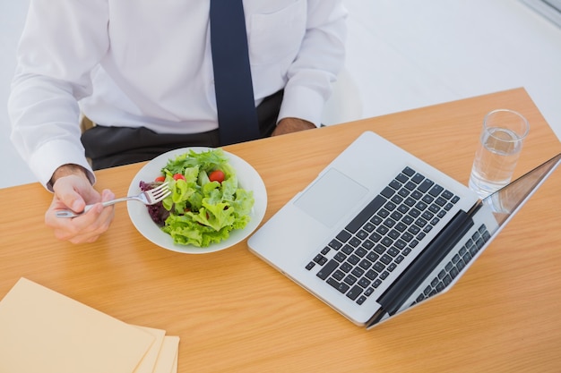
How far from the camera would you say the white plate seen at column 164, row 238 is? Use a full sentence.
The range from the camera to the white plate seen at column 164, row 238 is 160.6 centimetres.
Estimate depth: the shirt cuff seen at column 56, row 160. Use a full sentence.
The estimated depth of the shirt cuff seen at column 56, row 160 from the camera is 169.6 centimetres.
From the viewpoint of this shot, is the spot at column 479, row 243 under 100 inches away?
Yes.
